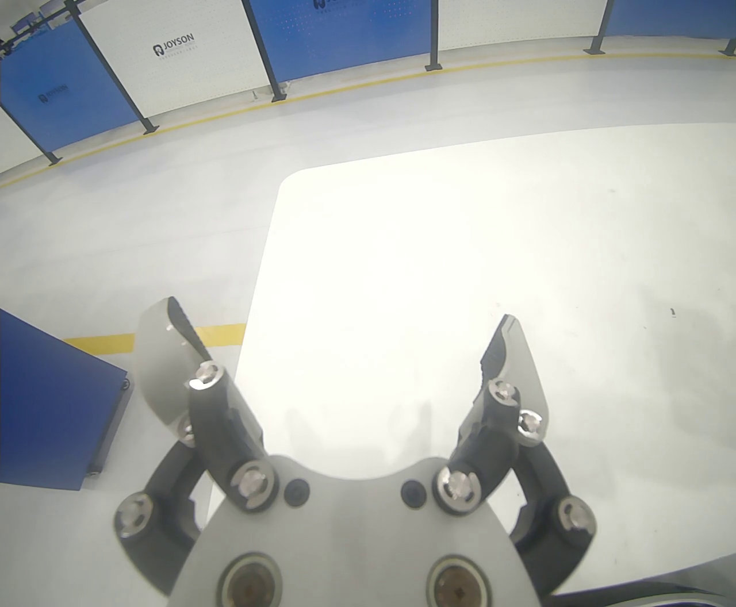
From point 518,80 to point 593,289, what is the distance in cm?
269.8

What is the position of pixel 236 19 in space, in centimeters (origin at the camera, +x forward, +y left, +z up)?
(220.1, 105.5, 246.0)

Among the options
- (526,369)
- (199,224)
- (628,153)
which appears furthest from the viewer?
(199,224)

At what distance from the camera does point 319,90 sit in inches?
102.11

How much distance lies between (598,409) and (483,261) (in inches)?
7.60

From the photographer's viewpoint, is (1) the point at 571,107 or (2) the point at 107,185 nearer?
(1) the point at 571,107

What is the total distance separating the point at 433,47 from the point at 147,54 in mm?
2673

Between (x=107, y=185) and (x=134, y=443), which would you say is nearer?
(x=134, y=443)

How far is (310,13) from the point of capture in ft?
7.077

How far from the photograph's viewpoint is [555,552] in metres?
0.062

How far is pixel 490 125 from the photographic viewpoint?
1.753 metres

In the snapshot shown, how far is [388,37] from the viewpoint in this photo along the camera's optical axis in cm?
229.1

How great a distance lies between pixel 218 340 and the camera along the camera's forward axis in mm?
1232

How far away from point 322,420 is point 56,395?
3.552 feet

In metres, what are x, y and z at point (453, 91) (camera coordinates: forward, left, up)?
(2.121, -0.763, 1.693)

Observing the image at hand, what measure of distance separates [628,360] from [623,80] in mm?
3018

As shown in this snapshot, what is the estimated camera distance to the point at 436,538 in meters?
0.056

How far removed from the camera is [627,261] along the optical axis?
311 millimetres

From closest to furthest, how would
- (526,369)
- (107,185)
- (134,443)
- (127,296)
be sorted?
1. (526,369)
2. (134,443)
3. (127,296)
4. (107,185)

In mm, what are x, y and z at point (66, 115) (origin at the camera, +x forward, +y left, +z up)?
(2785, 3303, 2134)

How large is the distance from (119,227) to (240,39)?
1994 mm

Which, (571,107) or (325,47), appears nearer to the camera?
(571,107)

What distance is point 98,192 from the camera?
2.260 metres
